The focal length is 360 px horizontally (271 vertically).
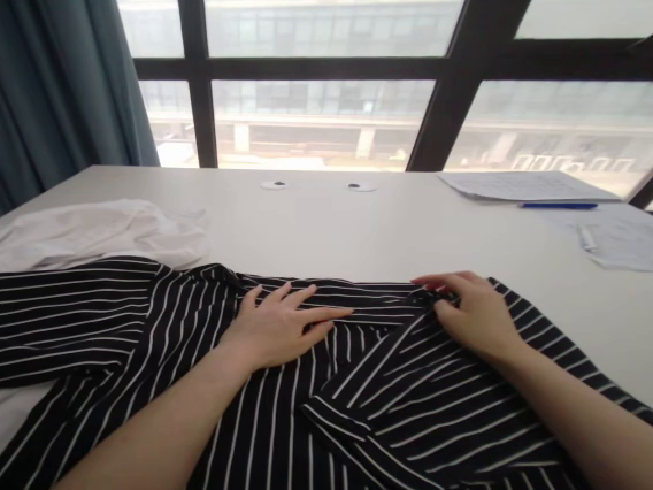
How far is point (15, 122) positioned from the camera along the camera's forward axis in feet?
3.231

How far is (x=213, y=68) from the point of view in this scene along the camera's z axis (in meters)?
1.184

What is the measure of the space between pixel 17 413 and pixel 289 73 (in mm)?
1439

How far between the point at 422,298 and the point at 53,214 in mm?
485

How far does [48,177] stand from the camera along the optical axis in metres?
1.089

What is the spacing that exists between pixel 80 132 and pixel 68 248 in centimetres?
100.8

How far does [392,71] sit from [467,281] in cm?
117.9

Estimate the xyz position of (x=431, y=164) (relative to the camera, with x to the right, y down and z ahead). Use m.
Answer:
(0.346, -0.366, 1.434)

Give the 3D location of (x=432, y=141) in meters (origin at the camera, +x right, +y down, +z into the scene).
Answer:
(0.333, -0.451, 1.381)

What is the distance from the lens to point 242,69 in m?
1.214

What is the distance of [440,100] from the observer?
1.331 metres

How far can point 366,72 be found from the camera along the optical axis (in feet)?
4.253

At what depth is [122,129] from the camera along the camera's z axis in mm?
1068

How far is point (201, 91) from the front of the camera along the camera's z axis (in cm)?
120.5

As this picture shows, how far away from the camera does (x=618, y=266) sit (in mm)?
616

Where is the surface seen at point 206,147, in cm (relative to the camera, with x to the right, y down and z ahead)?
(-44.8, -47.4, 132.4)

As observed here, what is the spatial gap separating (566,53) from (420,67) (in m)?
0.395
